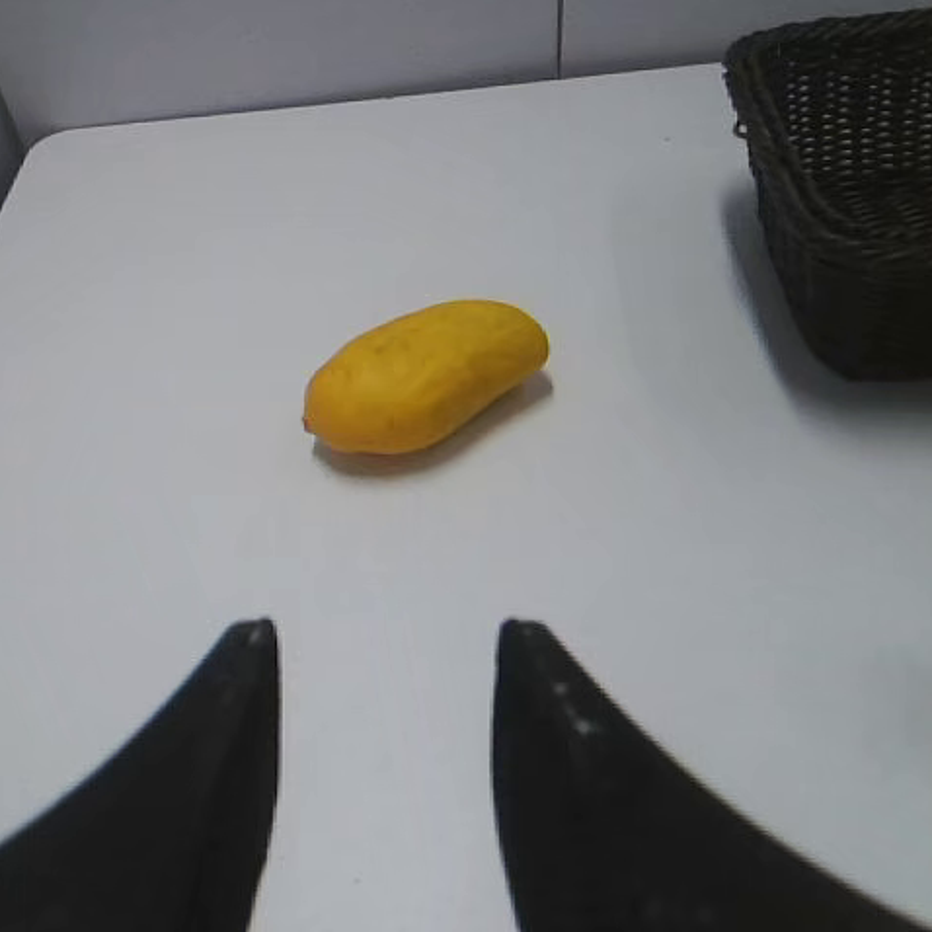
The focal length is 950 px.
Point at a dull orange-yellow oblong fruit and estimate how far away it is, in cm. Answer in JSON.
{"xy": [422, 375], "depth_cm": 45.1}
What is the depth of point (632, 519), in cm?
44.9
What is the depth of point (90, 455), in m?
0.493
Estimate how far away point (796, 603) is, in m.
0.413
